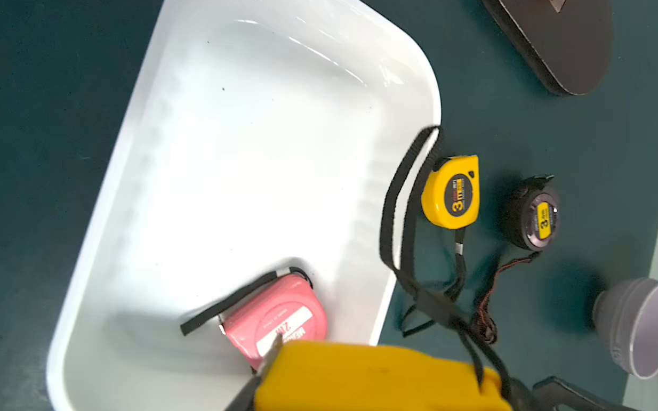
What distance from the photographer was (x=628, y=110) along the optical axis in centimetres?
39.1

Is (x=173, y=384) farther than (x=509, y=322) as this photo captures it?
No

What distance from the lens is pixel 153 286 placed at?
0.24 m

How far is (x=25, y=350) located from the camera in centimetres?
22.9

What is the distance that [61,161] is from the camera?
0.22 meters

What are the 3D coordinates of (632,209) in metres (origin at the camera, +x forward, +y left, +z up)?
(0.422, -0.408, -0.006)

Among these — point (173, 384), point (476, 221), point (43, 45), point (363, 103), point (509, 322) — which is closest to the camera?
point (43, 45)

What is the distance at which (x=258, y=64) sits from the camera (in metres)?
0.24

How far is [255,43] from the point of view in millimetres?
242

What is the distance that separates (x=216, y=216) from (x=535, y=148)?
0.31 meters

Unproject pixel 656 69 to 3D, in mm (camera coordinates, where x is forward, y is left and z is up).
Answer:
(403, -429, 168)

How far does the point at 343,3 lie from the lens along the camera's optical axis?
20.9 centimetres

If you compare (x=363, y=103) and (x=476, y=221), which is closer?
(x=363, y=103)

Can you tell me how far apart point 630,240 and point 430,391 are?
20.80 inches

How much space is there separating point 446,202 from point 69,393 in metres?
0.25

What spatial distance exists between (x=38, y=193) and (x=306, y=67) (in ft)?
0.55

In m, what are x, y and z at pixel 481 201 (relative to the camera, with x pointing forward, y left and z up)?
(0.325, -0.148, 0.004)

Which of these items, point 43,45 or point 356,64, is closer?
point 43,45

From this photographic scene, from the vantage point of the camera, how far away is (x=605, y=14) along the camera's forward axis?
329 mm

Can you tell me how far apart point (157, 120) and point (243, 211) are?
72 millimetres

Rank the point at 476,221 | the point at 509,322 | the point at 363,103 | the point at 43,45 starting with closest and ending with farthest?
the point at 43,45, the point at 363,103, the point at 476,221, the point at 509,322

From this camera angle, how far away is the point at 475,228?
1.074ft

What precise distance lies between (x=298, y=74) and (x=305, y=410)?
21.9 centimetres
